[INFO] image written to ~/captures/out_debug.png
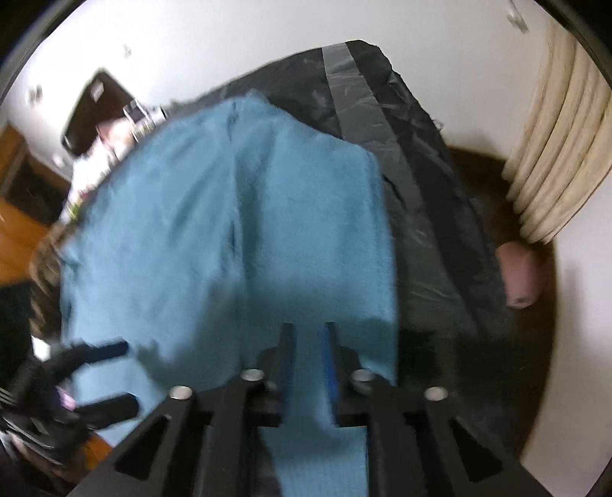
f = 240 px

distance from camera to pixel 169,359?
Pixel 169,359 has a depth from the camera of 189mm.
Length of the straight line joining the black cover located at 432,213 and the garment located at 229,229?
As the crow flies, the black cover located at 432,213 to the garment located at 229,229 is 179mm.
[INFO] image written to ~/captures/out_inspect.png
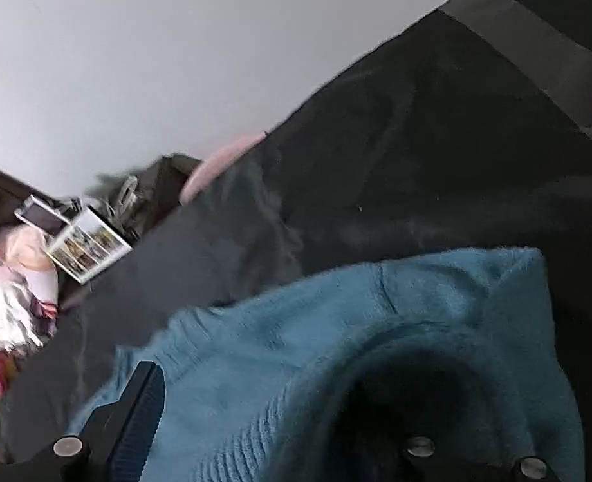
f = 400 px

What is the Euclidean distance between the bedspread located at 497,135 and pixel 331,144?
The Euclidean distance from the bedspread located at 497,135 to pixel 331,144 measures 127mm.
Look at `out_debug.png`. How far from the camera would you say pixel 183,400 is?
Seen from the camera, pixel 183,400 lies at a depth of 61mm.
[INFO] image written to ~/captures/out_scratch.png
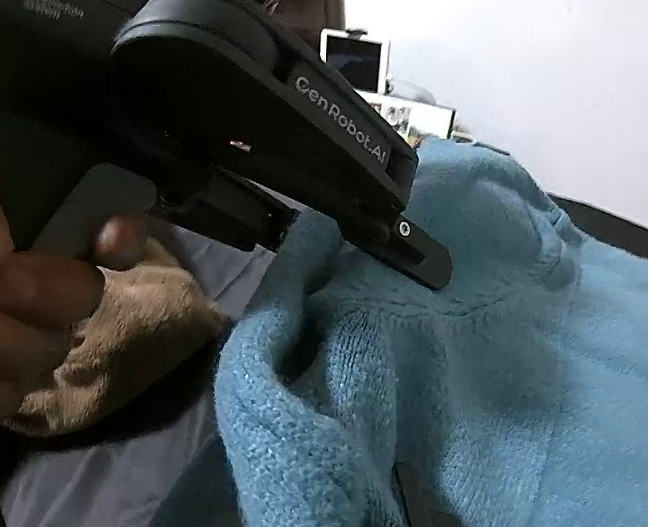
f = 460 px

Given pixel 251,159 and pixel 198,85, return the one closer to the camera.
Of pixel 251,159 and pixel 198,85, nearest the camera position is pixel 198,85.
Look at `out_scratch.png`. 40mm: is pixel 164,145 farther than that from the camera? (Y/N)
Y
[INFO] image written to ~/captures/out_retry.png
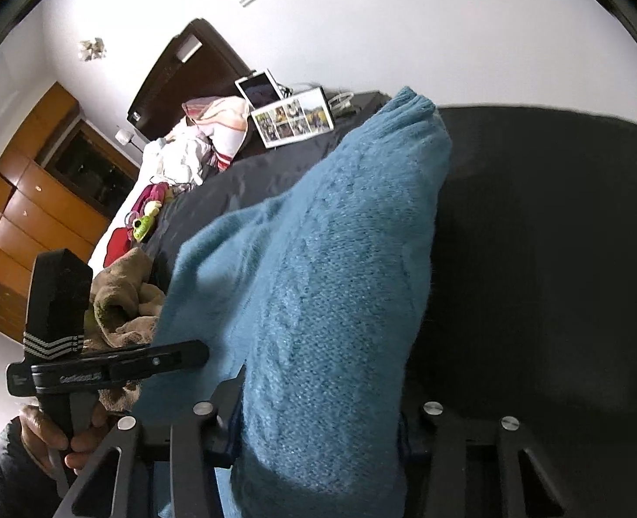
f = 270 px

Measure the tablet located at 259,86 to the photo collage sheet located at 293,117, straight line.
In the real scene, the tablet located at 259,86 and the photo collage sheet located at 293,117 are separated by 220mm, point to point.
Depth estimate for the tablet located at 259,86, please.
The tablet located at 259,86 is at a depth of 763mm.
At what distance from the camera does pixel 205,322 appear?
Relative to the camera, pixel 205,322 sits at a depth of 180mm.
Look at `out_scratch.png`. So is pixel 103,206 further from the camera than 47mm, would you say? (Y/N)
Y
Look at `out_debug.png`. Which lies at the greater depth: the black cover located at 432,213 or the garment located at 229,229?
Comparing the garment located at 229,229 and the black cover located at 432,213, the more distant object is the garment.
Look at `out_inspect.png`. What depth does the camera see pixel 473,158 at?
By my estimate, pixel 473,158 is 211mm from the camera.
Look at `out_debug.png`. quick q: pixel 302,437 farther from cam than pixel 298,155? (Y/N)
N
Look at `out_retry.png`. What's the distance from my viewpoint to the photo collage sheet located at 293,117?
The camera is separated from the photo collage sheet located at 293,117 by 708mm.
